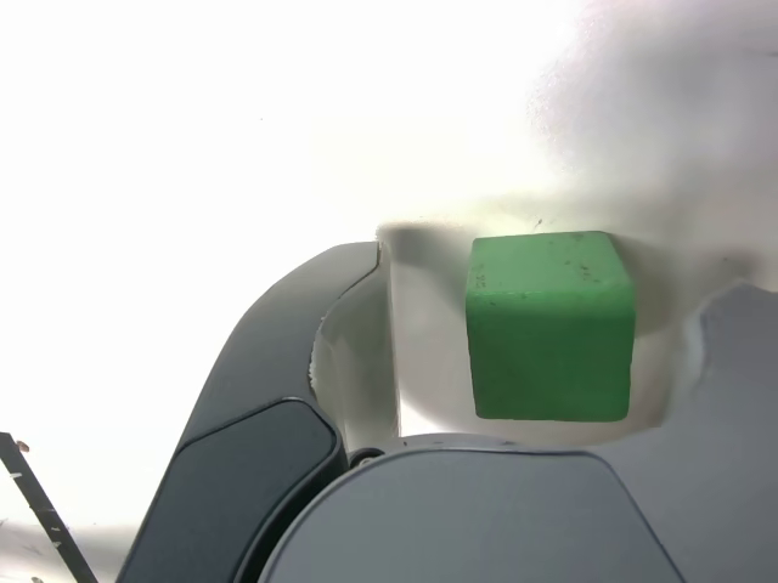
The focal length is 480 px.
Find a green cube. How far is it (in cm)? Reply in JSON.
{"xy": [550, 304], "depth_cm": 10.9}
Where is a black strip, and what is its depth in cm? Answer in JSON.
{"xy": [30, 488], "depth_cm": 28.6}
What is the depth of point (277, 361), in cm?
8.3
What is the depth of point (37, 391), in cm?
24.2
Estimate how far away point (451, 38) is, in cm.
12.8
